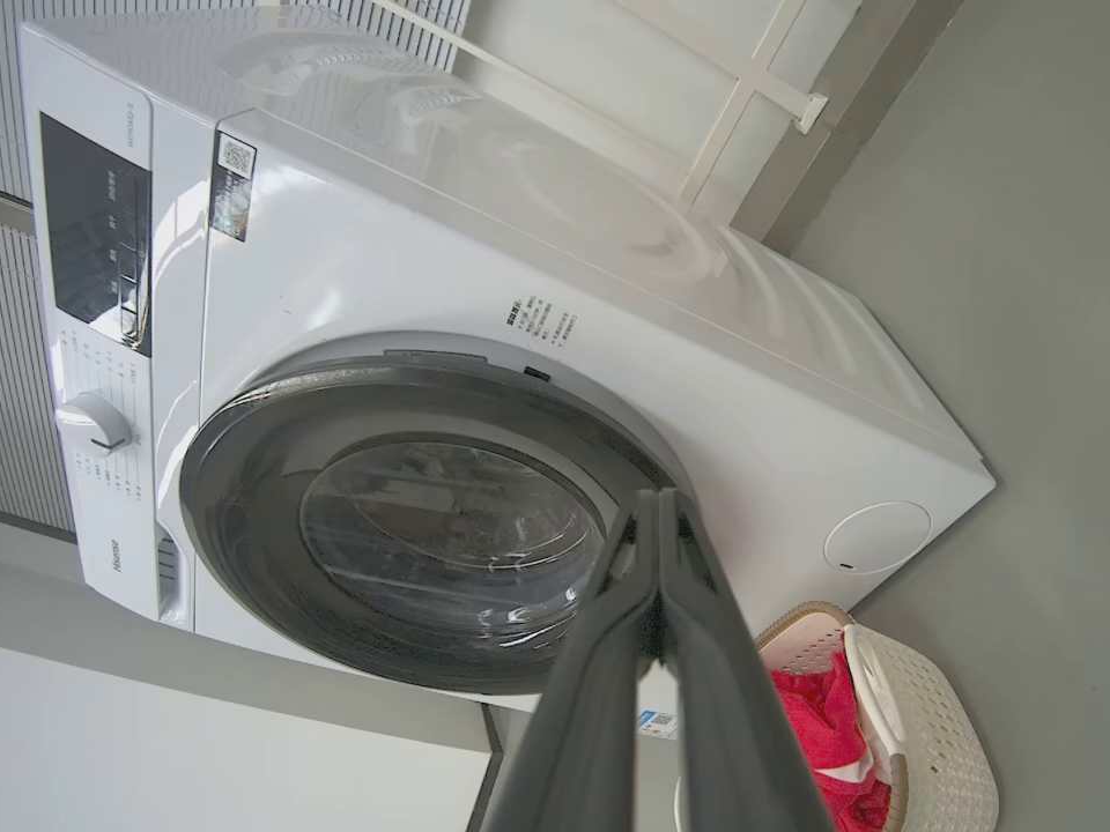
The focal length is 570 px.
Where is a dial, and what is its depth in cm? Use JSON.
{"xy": [98, 422], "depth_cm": 45.9}
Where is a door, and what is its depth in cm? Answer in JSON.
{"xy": [248, 509], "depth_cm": 47.4}
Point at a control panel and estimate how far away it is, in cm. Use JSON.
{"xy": [91, 244], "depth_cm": 38.1}
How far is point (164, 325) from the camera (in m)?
0.411
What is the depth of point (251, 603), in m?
0.533
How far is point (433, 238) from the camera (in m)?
0.384
